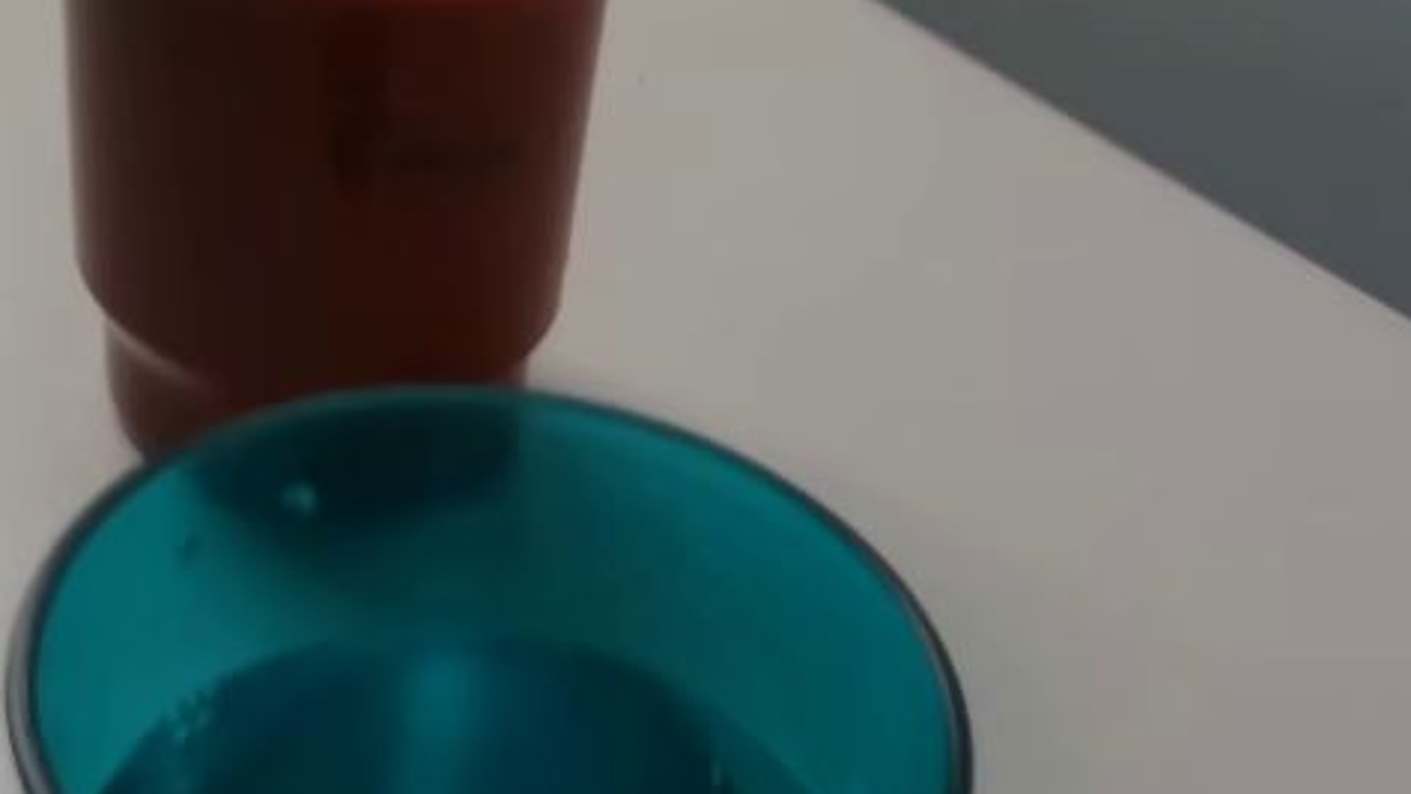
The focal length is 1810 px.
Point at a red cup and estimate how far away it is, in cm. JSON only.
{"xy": [329, 73], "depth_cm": 24.4}
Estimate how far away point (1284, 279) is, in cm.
42.1
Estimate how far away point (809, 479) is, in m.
0.335
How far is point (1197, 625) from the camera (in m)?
0.326
